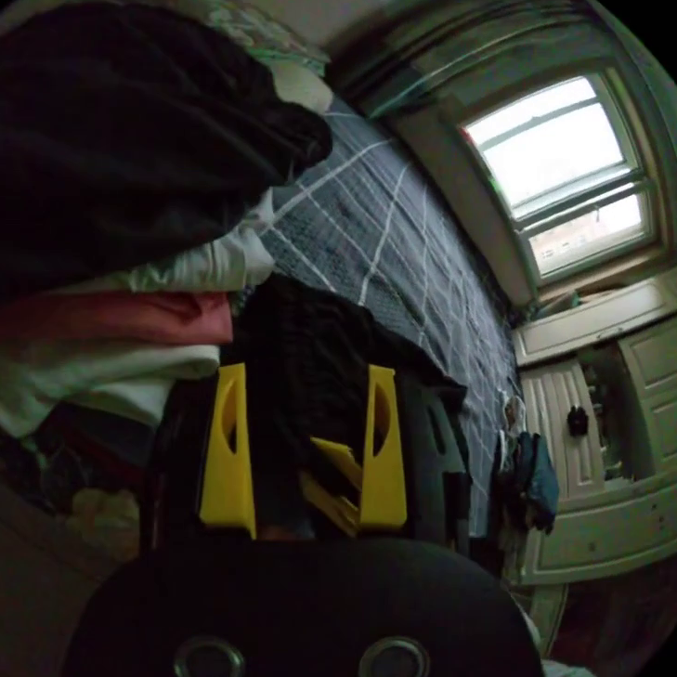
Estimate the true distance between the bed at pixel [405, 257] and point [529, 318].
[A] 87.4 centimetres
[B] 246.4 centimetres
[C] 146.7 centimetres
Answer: B
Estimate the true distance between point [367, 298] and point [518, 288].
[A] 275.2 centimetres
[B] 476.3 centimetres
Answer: A
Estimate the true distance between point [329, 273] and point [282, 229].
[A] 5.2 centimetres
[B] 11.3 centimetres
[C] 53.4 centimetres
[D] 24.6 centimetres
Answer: B
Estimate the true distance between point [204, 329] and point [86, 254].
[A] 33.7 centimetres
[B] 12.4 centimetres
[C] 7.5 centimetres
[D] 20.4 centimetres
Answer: B
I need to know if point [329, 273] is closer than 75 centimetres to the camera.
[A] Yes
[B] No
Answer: A
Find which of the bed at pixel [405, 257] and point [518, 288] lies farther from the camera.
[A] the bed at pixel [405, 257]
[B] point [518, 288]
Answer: B
